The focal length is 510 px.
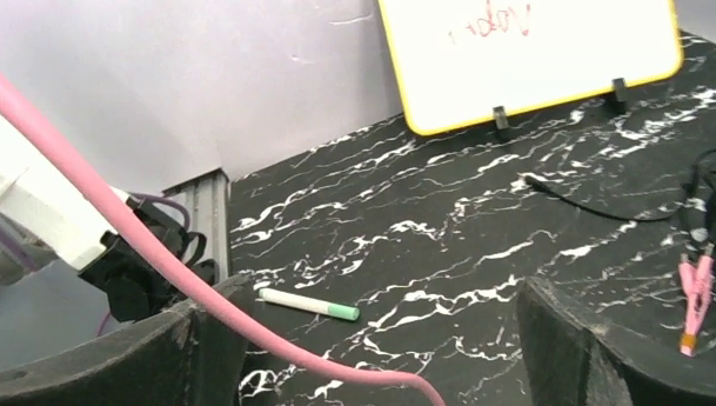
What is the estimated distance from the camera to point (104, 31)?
0.672m

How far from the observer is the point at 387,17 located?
66.5 cm

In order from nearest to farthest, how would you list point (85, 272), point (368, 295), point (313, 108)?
point (85, 272) → point (368, 295) → point (313, 108)

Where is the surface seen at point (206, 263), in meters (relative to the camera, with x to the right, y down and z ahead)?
(-0.182, 0.074, 0.637)

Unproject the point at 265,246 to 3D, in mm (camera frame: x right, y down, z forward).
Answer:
(-111, 54, 634)

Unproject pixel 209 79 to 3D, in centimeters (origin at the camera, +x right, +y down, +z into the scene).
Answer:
(-20.0, -16.8, 72.9)

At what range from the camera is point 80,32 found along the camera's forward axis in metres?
0.668

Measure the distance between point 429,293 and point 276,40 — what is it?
0.422 metres

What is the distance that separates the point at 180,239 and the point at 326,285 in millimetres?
152

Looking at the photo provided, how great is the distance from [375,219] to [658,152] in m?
0.328

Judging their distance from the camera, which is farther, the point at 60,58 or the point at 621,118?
the point at 60,58

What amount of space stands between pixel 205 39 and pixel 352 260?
1.191 ft

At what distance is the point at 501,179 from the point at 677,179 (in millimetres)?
186

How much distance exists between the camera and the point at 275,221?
66.8cm

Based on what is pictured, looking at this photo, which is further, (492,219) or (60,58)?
(60,58)

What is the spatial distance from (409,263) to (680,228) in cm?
26.4

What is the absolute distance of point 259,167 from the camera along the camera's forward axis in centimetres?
80.5

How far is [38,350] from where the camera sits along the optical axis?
62.7 cm

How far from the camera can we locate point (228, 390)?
0.407ft

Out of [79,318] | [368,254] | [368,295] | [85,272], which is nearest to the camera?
[85,272]

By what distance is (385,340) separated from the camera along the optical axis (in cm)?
46.5

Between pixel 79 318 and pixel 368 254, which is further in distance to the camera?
pixel 79 318

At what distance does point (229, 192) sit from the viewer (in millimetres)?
761
